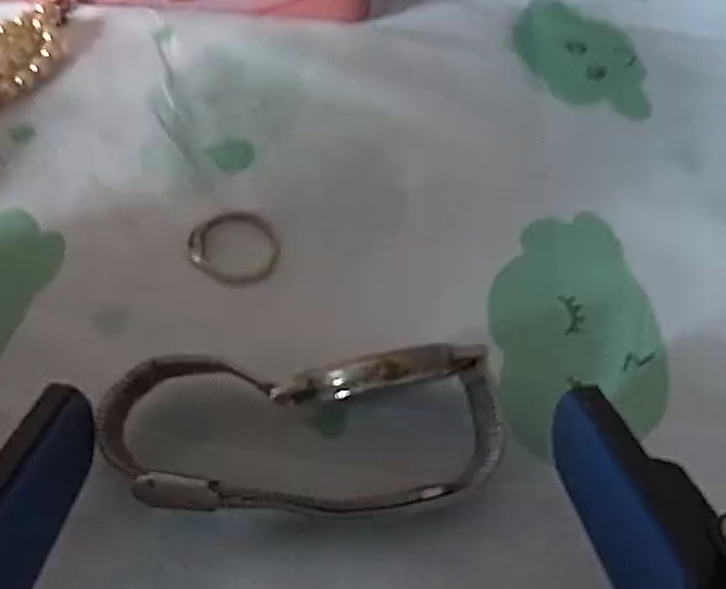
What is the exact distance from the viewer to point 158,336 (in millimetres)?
139

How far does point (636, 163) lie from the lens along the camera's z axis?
0.569 feet

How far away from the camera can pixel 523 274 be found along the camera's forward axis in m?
0.153

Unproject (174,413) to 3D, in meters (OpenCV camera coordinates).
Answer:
(-0.038, 0.025, 0.130)

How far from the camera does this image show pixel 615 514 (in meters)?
0.089

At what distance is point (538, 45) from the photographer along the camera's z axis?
200 mm

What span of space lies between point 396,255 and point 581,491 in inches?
2.84

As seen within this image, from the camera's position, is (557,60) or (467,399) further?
(557,60)

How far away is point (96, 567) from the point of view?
0.110 m

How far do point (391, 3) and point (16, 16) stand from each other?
0.127 meters

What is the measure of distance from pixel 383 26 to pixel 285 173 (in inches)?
2.78

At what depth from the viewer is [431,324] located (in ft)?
0.477

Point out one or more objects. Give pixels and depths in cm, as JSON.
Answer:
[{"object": "tablecloth", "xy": [446, 149], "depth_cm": 17.3}]

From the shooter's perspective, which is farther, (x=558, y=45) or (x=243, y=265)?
(x=558, y=45)

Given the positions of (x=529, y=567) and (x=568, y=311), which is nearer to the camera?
(x=529, y=567)

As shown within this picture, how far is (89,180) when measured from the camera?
160 mm

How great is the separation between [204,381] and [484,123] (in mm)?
103

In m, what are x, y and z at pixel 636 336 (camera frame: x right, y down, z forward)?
(0.063, 0.011, 0.145)
